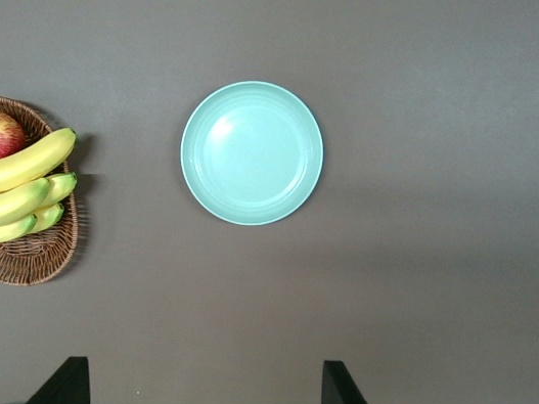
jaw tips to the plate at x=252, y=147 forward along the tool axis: 42 centimeters
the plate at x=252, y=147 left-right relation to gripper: right
